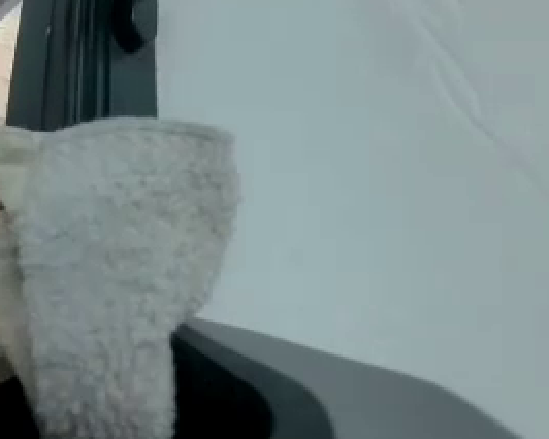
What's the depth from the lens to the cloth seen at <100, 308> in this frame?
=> Close to 69 millimetres.
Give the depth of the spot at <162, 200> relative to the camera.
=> That's 81 millimetres.
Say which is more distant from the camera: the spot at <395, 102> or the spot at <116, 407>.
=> Probably the spot at <395, 102>.
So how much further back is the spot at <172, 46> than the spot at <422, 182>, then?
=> Around 42 millimetres deeper.
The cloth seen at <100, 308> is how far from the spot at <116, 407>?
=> 28 millimetres
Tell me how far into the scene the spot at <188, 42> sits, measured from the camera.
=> That's 204 millimetres.
